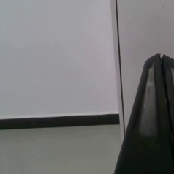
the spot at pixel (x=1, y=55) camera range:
0.770 meters
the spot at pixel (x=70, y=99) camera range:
0.889 meters
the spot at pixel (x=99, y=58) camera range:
0.743 meters
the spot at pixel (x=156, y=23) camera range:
0.367 meters
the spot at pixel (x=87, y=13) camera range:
0.640 meters
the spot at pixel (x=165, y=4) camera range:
0.343 meters
